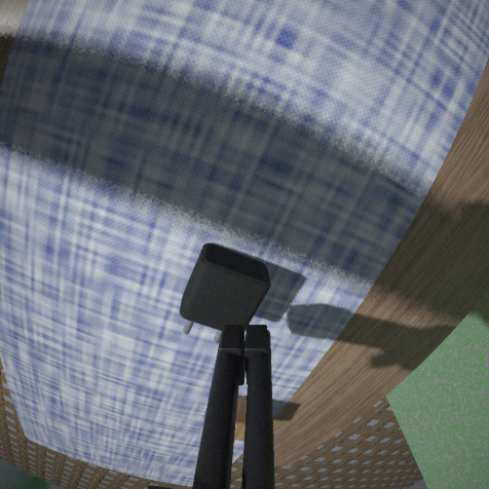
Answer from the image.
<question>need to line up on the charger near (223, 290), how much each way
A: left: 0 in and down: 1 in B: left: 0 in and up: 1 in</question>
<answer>B: left: 0 in and up: 1 in</answer>
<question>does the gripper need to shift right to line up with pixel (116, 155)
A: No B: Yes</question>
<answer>A: No</answer>
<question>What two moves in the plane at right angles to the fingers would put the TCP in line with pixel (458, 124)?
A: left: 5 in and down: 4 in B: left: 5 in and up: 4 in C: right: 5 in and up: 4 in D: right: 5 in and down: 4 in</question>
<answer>C: right: 5 in and up: 4 in</answer>
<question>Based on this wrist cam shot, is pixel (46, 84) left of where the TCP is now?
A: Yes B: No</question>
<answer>A: Yes</answer>
